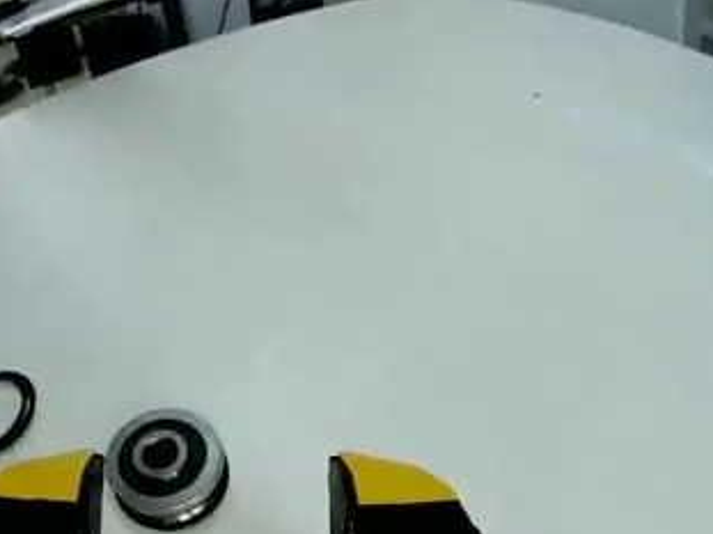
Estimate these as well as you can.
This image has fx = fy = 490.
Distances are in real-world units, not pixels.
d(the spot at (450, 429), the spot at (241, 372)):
9.0 cm
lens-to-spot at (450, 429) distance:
18.1 cm
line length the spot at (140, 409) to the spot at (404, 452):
10.7 cm
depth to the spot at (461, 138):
36.9 cm
